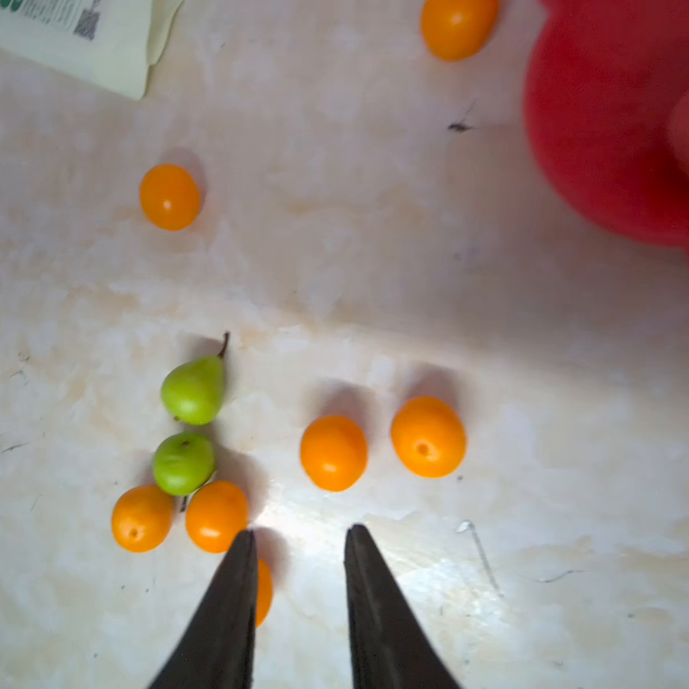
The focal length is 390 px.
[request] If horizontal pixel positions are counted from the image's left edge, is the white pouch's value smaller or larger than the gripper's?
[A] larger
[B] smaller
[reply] [B]
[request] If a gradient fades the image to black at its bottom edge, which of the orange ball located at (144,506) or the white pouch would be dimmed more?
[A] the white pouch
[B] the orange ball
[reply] [B]
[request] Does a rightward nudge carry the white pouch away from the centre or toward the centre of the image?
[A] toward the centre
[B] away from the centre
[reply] [A]
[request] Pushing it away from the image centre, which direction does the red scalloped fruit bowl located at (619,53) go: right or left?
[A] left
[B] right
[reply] [B]
